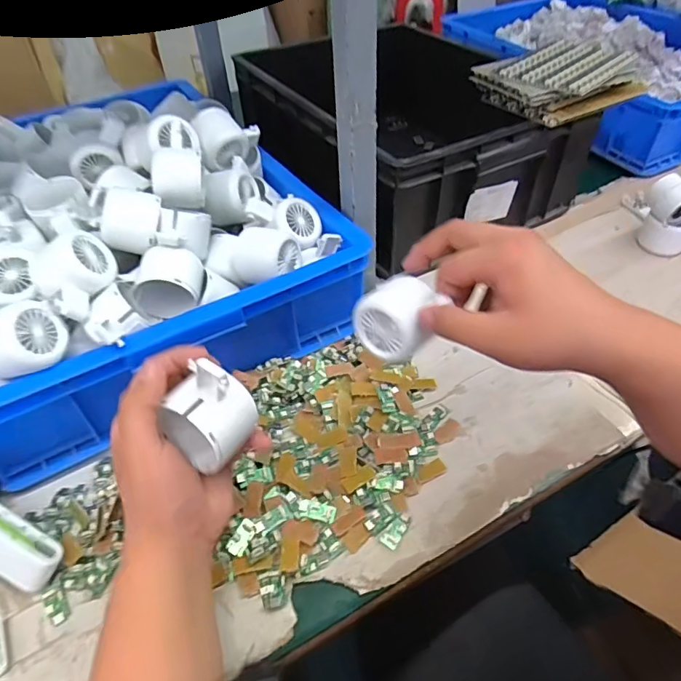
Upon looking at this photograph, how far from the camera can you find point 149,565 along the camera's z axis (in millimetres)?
305

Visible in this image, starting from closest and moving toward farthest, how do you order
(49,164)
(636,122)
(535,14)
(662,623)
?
(662,623)
(49,164)
(636,122)
(535,14)

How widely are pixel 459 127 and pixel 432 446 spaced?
0.69 m

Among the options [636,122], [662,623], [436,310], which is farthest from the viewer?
[636,122]

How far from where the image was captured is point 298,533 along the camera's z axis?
427 millimetres

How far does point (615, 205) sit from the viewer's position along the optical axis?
2.603 ft

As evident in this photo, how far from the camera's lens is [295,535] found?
426 millimetres

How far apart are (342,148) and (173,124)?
16.9 centimetres

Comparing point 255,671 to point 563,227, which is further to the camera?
point 563,227

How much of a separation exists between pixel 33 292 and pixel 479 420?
1.401ft

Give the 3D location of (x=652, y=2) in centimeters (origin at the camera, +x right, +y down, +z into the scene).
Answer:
(68.2, -73.8, 111.7)

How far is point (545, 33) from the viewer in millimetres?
1096

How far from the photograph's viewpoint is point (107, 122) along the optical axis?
1.859 ft

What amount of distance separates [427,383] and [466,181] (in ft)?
0.83

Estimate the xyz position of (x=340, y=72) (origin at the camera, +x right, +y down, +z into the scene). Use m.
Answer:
(0.000, -0.240, 0.459)

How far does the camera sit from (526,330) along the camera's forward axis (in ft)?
1.06

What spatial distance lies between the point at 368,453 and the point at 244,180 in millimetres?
321

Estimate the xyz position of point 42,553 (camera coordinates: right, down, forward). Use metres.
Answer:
(-0.235, 0.168, 0.405)

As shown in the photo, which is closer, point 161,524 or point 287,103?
point 161,524

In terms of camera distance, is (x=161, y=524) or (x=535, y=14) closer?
(x=161, y=524)

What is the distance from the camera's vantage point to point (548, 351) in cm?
32.2

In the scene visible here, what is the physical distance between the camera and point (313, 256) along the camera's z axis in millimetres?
545

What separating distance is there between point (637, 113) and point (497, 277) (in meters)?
0.69
